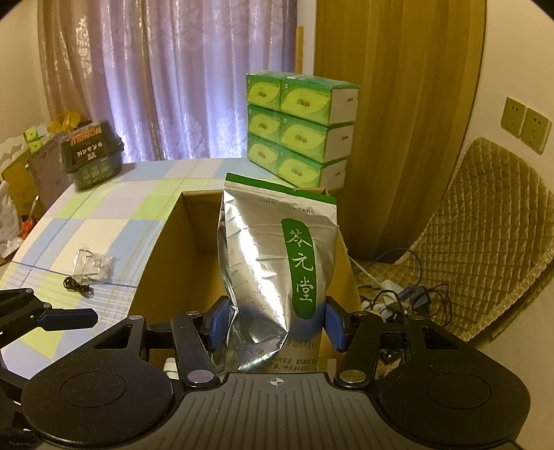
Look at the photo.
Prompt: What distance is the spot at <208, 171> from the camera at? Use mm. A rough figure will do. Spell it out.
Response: six hundred sixty-five millimetres

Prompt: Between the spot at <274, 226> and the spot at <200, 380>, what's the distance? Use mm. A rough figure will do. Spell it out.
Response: eighty-eight millimetres

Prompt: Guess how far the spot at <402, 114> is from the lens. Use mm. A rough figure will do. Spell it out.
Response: five hundred ninety-seven millimetres

